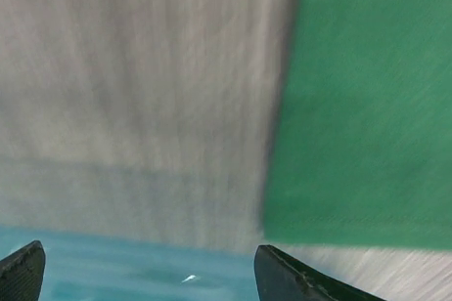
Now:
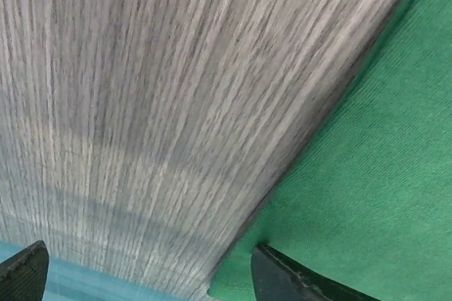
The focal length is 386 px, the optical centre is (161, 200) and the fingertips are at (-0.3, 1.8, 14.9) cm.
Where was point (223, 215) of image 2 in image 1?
[244, 148]
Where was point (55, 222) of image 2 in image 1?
[101, 200]
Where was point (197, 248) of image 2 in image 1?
[237, 193]
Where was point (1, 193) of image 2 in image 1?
[47, 182]
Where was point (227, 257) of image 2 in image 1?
[268, 194]
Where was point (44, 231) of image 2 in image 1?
[96, 212]
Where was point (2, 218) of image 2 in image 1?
[58, 208]
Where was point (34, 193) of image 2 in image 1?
[73, 175]
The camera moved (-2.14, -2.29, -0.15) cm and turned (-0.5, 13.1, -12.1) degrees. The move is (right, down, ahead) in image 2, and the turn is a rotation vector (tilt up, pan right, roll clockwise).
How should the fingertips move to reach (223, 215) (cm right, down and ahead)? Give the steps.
Same point in image 1: (244, 148)
Lens distortion: small
Without the rotation = (244, 148) rotated by (0.5, -13.1, 12.1) degrees = (164, 155)
Shift in y = 155 - 215 = -60 px
Pixels from centre = 155 - 200 = -45 px
Depth = (focal length * move down - pixels from centre * move ahead) / shift = (386 * (-2.29) - (-45) * (-0.15)) / (-60) = (-883.94 - 6.75) / (-60) = -890.69 / (-60) = 14.8 cm
Right of the camera = (x - centre x) * depth / focal length = (223 - 161) * 14.8 / 386 = 2.4 cm
Down from the camera = (y - centre y) * depth / focal length = (215 - 200) * 14.8 / 386 = 0.6 cm
Offset = (right, down, depth) - fingertips = (2.4, 0.6, 14.8) - (-0.3, 1.8, 14.9) = (2.7, -1.2, -0.1) cm
Between the fingers? maybe
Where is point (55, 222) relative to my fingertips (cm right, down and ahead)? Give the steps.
Same point in image 1: (101, 200)
Lens distortion: small
Without the rotation = (101, 200) rotated by (0.5, -13.1, 12.1) degrees = (8, 173)
Shift in y = 173 - 222 = -49 px
Pixels from centre = 173 - 200 = -27 px
Depth = (focal length * move down - pixels from centre * move ahead) / shift = (386 * (-2.29) - (-27) * (-0.15)) / (-49) = (-883.94 - 4.05) / (-49) = -887.99 / (-49) = 18.1 cm
Right of the camera = (x - centre x) * depth / focal length = (55 - 161) * 18.1 / 386 = -5.0 cm
Down from the camera = (y - centre y) * depth / focal length = (222 - 200) * 18.1 / 386 = 1.0 cm
Offset = (right, down, depth) - fingertips = (-5.0, 1.0, 18.1) - (-0.3, 1.8, 14.9) = (-4.7, -0.8, 3.2) cm
Between the fingers? no
